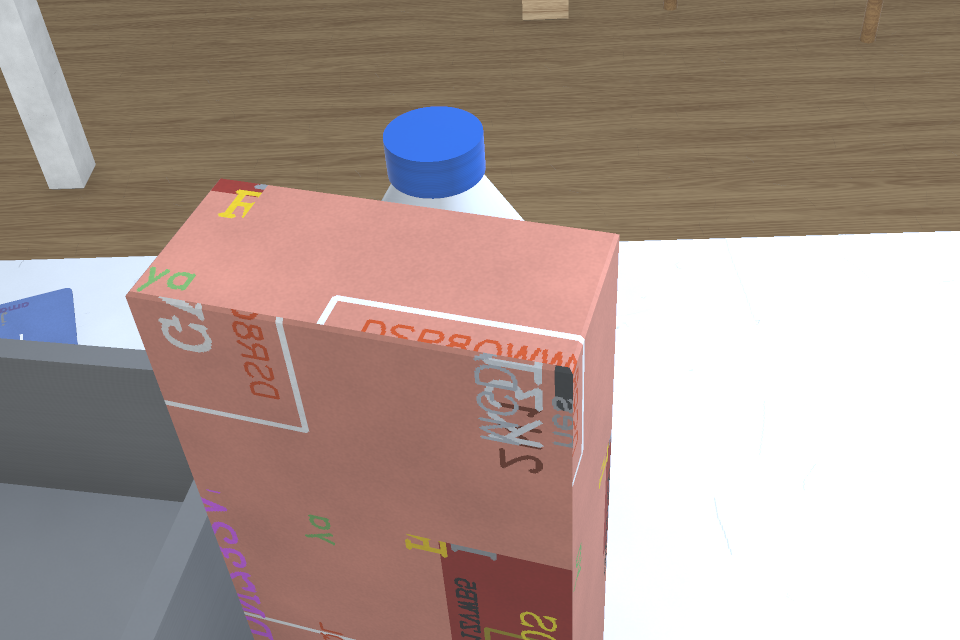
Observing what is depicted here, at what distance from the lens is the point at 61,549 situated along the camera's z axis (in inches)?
15.40

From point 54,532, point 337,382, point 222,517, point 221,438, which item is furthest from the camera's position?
point 54,532

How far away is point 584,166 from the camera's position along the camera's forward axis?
1731 millimetres

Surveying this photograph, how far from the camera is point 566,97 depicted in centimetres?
188.9

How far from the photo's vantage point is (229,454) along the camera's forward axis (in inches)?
9.65

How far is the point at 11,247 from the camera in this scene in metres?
1.659

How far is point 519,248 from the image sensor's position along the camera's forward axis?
0.721 ft

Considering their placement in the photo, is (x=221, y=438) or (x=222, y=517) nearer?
(x=221, y=438)

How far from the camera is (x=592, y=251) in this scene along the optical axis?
0.218 m

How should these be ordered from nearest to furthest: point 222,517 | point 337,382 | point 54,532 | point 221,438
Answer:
1. point 337,382
2. point 221,438
3. point 222,517
4. point 54,532

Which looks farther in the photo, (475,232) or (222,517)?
(222,517)

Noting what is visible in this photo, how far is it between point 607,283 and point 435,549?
0.076m

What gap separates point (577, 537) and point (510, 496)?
0.021 metres

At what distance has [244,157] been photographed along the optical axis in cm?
180.7

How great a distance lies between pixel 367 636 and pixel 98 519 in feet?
0.532

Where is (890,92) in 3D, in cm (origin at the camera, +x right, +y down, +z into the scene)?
(70.6, -39.1, 184.1)

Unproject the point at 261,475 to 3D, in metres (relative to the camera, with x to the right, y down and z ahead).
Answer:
(-0.050, 0.036, 0.247)

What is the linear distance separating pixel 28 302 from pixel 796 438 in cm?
34.8

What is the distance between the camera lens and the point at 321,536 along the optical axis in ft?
0.844

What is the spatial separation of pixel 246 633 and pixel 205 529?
0.186 ft

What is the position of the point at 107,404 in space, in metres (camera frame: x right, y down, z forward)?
(-0.129, 0.029, 0.371)

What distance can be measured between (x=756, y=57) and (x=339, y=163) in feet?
2.591

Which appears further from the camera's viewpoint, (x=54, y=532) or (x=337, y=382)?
(x=54, y=532)
